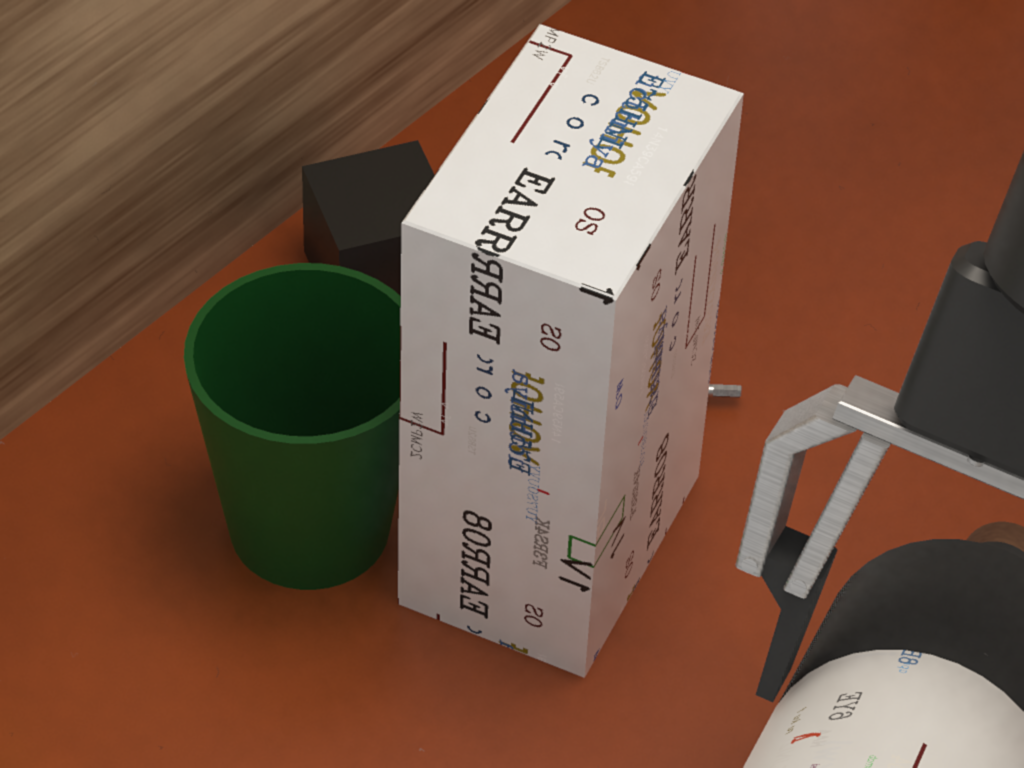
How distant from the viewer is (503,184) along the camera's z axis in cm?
94.9

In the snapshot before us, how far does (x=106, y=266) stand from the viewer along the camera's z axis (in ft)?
3.65

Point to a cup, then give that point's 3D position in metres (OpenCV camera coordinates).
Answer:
(301, 383), at (-0.071, 0.000, 1.085)

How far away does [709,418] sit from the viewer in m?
1.14

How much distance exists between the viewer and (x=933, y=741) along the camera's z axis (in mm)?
874

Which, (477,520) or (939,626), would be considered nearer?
(939,626)

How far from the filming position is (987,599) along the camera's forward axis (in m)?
0.95

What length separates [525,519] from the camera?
1.01 metres

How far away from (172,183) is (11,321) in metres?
0.08

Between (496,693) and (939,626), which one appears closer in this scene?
(939,626)

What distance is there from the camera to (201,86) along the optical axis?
43.33 inches

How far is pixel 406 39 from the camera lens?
3.911ft

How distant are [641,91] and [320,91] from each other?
0.708 ft

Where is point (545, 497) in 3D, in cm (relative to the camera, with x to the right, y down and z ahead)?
(1.0, 3.5, 99.9)

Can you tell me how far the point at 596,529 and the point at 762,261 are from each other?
21.7 cm

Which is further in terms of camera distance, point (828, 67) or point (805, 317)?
point (828, 67)

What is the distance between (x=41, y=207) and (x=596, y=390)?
8.65 inches

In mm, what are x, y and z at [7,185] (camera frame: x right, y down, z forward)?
(-163, -64, 1042)
